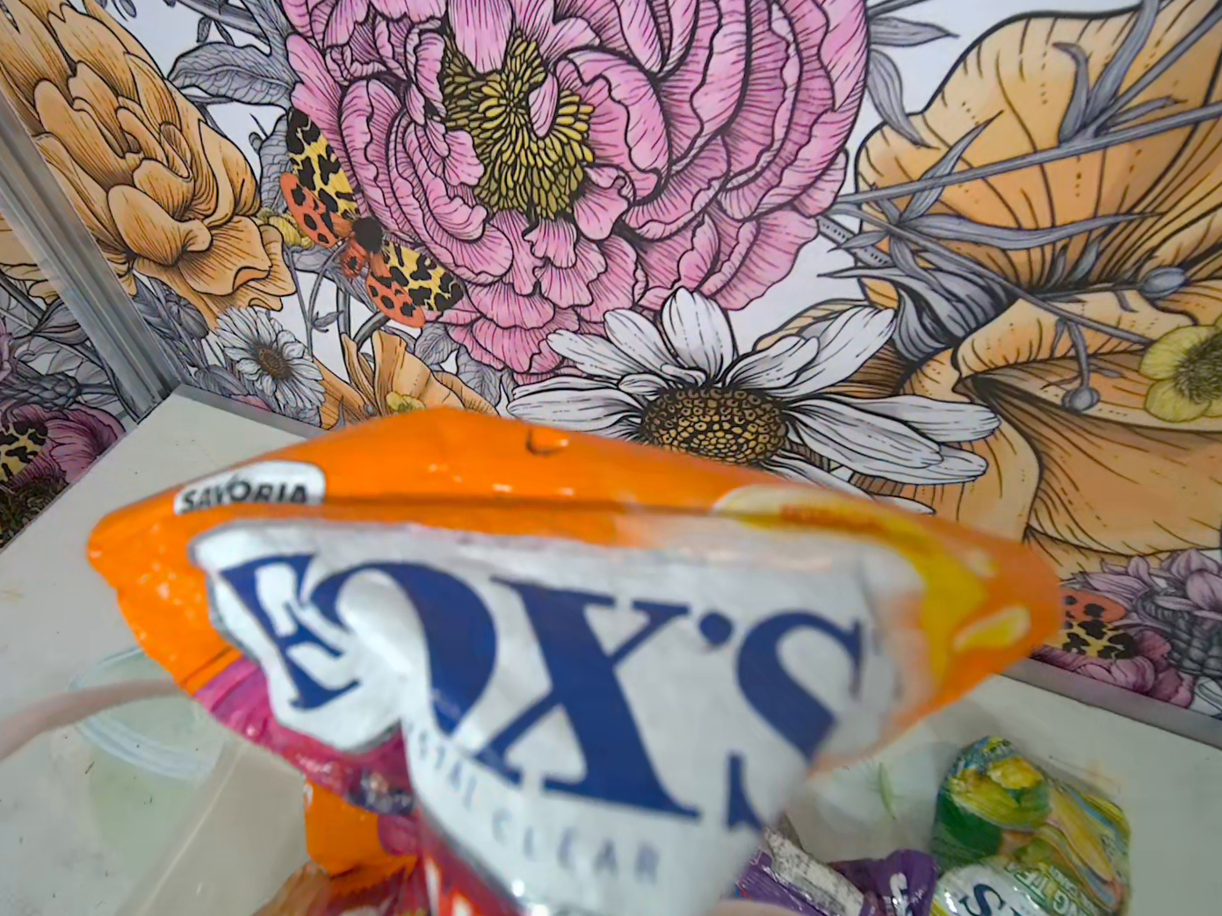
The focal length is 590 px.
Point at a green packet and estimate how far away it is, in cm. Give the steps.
Pixel: (1030, 838)
Edges: (941, 870), (1129, 877)
Size in the image = √((1129 - 941)² + (877 - 870)²) = 188 px
Actual size ≈ 11.4 cm
Depth = focal length · actual size / size in the image = 590 · 11.4 / 188 = 35.8 cm
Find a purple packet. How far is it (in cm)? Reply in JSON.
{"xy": [871, 896], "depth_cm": 33.7}
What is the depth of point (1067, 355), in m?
0.310
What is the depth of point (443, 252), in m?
0.425
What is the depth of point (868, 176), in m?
0.291
